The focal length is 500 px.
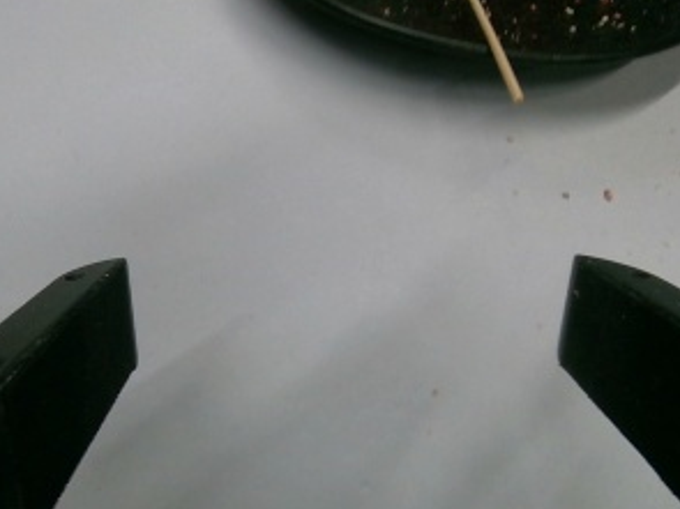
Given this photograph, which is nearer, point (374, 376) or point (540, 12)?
point (374, 376)

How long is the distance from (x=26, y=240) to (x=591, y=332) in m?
0.137

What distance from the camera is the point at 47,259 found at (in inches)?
5.04

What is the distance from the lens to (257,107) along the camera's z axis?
0.552 feet

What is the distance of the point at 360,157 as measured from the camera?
0.162 m

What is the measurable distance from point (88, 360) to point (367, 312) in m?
0.075

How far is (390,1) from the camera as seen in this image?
0.188 m

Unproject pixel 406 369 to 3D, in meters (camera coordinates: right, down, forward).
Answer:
(0.016, 0.029, 0.127)

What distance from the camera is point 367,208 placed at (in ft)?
0.496

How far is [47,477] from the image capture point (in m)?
0.063

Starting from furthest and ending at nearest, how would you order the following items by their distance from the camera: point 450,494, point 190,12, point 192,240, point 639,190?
point 190,12 > point 639,190 > point 192,240 > point 450,494

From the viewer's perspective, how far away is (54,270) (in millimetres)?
127

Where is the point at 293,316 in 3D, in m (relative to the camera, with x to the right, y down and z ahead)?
(-0.012, 0.016, 0.130)

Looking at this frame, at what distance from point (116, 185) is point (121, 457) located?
78mm

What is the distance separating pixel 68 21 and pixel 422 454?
0.193m

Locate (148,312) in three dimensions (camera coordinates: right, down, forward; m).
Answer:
(-0.049, 0.015, 0.125)

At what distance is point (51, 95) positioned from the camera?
160 mm

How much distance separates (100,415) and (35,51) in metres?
0.153

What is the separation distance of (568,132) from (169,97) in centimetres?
13.8

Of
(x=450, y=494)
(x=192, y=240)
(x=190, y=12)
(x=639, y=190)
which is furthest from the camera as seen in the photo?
(x=190, y=12)

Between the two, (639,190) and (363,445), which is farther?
(639,190)

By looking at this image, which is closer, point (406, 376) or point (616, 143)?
point (406, 376)

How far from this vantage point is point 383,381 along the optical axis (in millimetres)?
124
